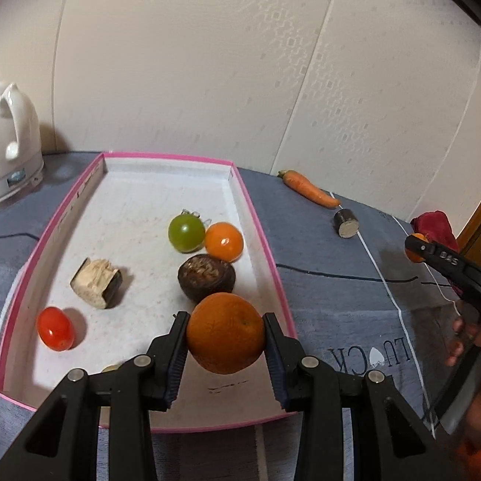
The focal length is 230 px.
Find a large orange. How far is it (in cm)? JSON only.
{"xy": [225, 332], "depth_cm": 9.4}
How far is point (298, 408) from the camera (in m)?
0.063
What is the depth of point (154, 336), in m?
0.145
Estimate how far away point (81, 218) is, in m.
0.205
